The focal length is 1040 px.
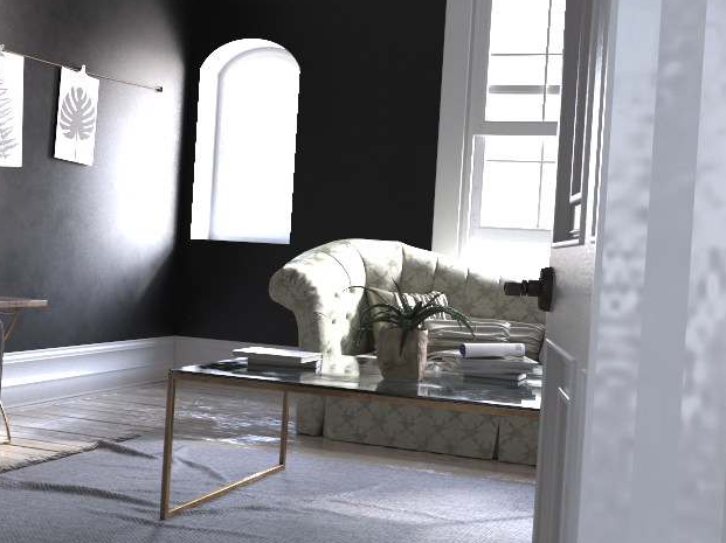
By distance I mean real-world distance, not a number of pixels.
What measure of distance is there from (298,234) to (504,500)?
3571 millimetres

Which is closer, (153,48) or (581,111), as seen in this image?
(581,111)

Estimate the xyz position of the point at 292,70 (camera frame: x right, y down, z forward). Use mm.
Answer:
(-545, -1562, 8043)

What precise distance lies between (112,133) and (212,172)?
1277 millimetres

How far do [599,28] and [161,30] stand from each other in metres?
6.59

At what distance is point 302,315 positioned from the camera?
5833 millimetres

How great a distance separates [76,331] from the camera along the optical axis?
6793mm

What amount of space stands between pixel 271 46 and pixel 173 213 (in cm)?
150

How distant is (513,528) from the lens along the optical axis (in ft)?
13.2

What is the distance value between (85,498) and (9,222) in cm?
253

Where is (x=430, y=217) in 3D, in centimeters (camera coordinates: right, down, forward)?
(48, -38, 731)

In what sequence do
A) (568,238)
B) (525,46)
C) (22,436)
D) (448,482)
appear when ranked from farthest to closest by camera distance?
(525,46), (22,436), (448,482), (568,238)

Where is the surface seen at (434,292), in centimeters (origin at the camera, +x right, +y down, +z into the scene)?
(44, 13, 645)

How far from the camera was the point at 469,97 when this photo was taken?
7.12 metres

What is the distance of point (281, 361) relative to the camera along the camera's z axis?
13.6 ft

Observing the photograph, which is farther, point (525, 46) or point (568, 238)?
point (525, 46)

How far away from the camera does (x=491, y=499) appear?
4500 mm

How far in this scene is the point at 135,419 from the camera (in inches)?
237

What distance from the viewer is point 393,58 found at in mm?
7404

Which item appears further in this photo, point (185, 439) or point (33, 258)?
point (33, 258)

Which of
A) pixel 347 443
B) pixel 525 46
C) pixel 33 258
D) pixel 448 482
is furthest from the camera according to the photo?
pixel 525 46

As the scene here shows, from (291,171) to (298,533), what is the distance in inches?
182

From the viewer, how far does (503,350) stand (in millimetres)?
4165
